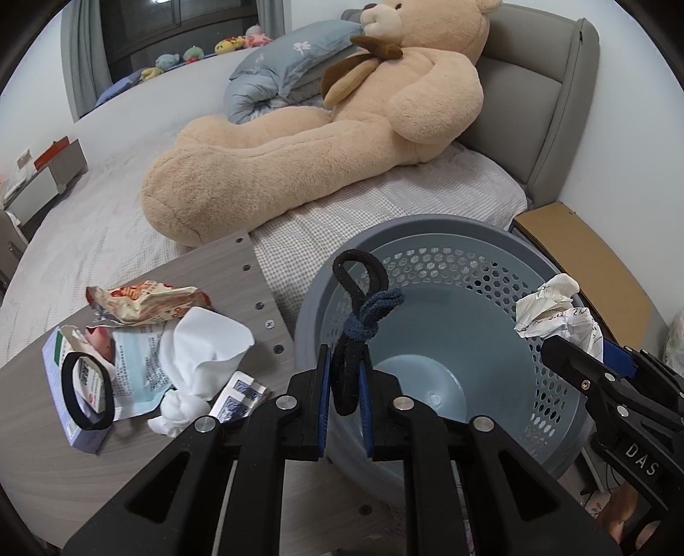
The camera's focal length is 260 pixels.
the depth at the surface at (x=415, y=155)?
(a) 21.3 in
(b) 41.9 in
a
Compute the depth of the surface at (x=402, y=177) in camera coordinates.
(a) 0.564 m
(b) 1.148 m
a
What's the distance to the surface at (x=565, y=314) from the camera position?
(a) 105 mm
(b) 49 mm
a
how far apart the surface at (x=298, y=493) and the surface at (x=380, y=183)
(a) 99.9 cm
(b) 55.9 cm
b
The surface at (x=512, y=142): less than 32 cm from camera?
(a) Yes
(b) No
b
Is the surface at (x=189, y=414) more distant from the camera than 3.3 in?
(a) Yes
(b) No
a
